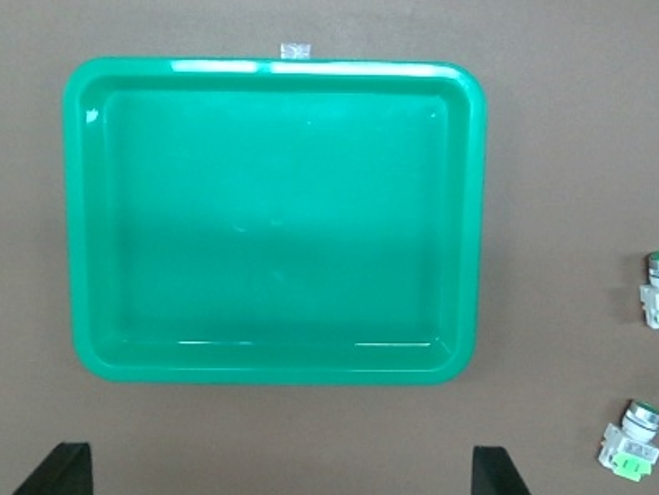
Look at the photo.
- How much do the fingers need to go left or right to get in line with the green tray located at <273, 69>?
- Best guess: 1.2 inches to the left.
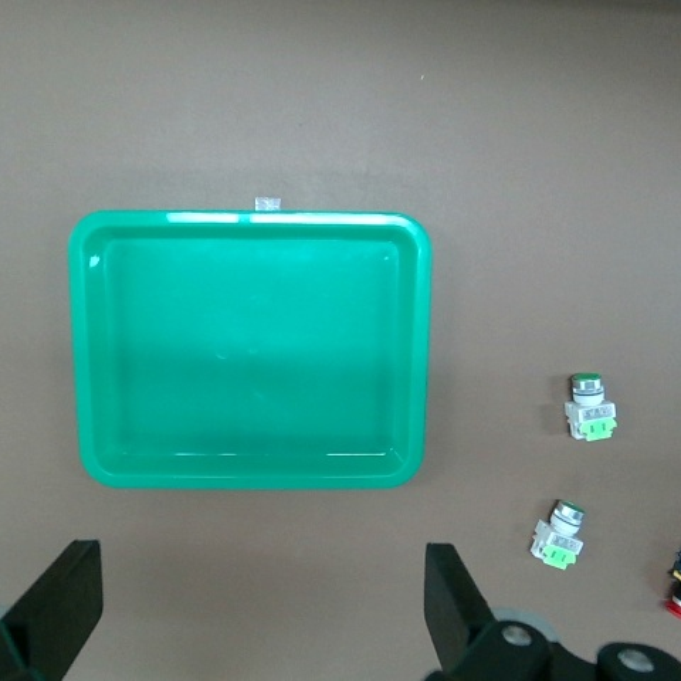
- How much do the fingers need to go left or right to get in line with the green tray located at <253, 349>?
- Best guess: 1.4 inches to the left.
